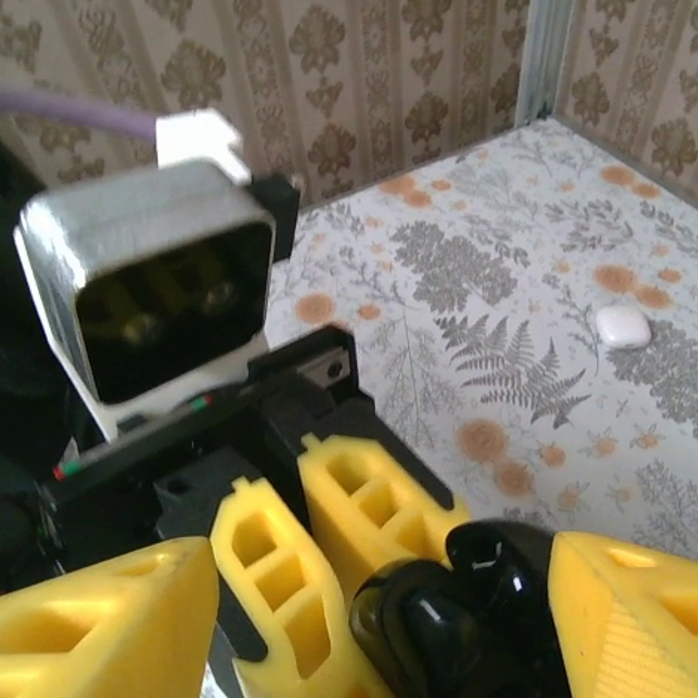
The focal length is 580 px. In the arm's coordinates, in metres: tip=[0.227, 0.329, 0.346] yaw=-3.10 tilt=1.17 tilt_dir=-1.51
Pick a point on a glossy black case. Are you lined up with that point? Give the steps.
Glossy black case: pixel (471, 616)
Going straight down, the gripper lands at: (388, 599)
Error right in the image ≈ 0.015 m
Error up in the image ≈ -0.004 m
Image right, in the arm's axes = (cos(yaw), sin(yaw)) = (cos(-3.10), sin(-3.10)) = (-0.999, -0.042)
Image up, in the arm's axes = (-sin(yaw), cos(yaw)) = (0.042, -0.999)
Move = error right × image right + error up × image up = 0.015 × (-0.999, -0.042) + (-0.004) × (0.042, -0.999) = (-0.015, 0.003) m
New position = tip + move = (0.227, 0.329) + (-0.015, 0.003) = (0.212, 0.332) m
Length of the move = √((-0.015)² + 0.003²) = 0.015 m
Lined up (within 0.02 m)? 0.015 < 0.02, so yes
